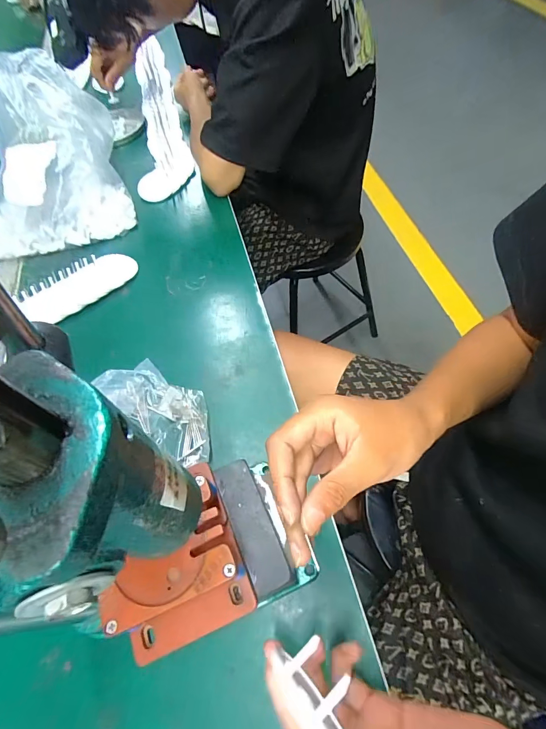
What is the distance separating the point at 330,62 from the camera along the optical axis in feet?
1.851

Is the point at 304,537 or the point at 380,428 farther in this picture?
the point at 380,428

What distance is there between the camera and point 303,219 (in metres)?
0.797

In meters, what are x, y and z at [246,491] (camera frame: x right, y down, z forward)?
(-0.022, 0.104, 0.285)

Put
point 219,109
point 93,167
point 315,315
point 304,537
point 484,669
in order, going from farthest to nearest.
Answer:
1. point 315,315
2. point 93,167
3. point 219,109
4. point 484,669
5. point 304,537

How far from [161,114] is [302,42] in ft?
1.006

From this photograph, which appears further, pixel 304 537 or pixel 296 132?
pixel 296 132

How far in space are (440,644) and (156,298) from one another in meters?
0.553

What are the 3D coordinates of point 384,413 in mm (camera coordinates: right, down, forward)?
(74, 33, 239)

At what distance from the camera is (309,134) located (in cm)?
62.7

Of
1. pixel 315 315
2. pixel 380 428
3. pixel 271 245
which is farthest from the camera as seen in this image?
pixel 315 315

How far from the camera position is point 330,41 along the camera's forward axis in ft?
1.782

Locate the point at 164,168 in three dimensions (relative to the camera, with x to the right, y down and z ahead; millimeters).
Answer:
(-185, -332, 612)

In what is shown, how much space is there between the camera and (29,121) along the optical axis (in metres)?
0.532

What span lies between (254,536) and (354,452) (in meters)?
0.109

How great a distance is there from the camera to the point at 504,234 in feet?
1.173

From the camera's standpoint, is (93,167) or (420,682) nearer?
(420,682)

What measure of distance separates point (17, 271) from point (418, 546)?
68.9cm

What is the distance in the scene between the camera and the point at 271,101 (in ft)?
1.744

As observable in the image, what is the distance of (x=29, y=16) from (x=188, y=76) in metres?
1.156

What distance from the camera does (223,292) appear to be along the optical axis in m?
0.493

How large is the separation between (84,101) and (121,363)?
0.465 metres

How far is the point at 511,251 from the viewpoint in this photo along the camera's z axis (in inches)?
13.64
